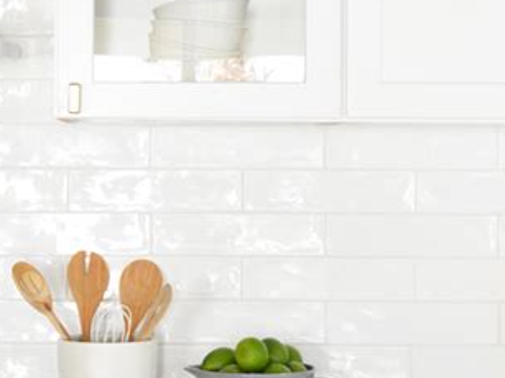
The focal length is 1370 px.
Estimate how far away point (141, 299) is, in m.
2.516
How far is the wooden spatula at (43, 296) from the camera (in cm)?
249.2
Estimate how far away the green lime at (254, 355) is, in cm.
240.1
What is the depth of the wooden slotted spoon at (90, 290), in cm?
250.0
